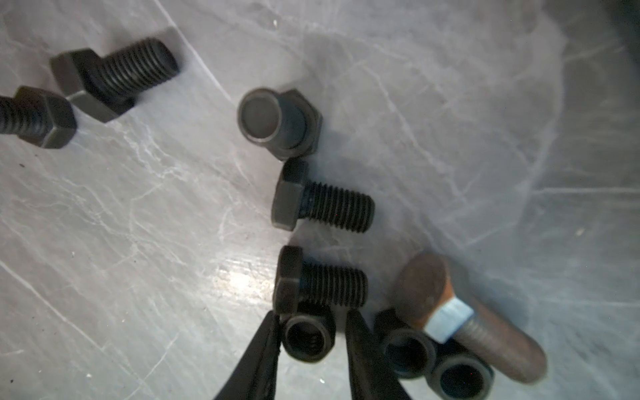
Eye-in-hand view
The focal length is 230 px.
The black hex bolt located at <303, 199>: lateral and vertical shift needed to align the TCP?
left: 2 millimetres, up: 53 millimetres
